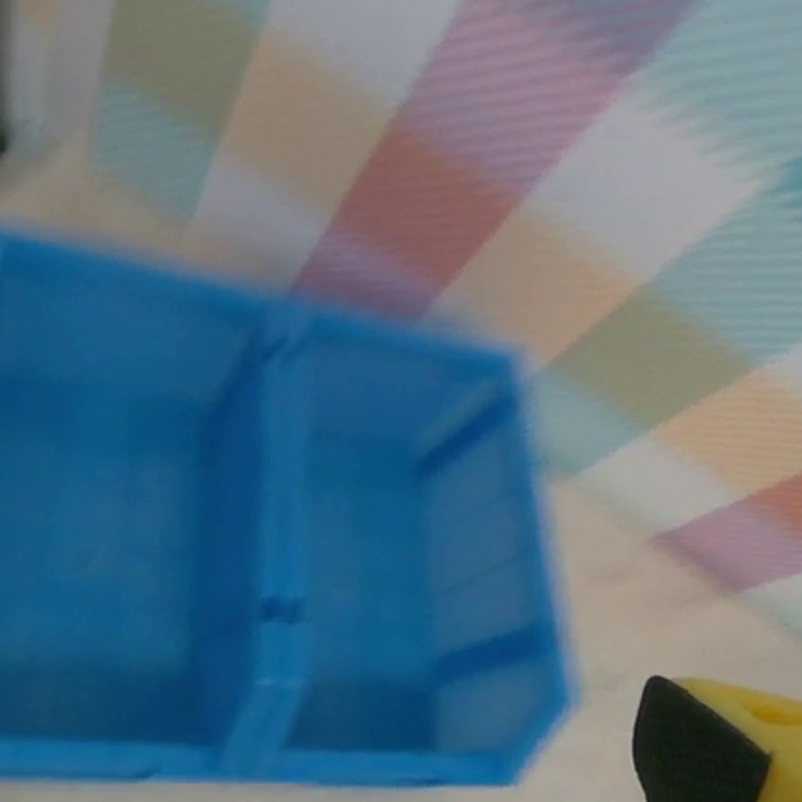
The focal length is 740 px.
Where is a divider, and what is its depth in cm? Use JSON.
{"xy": [269, 553], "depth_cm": 32.0}
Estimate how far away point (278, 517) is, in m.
0.329
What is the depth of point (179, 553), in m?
0.423
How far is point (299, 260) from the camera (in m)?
0.516
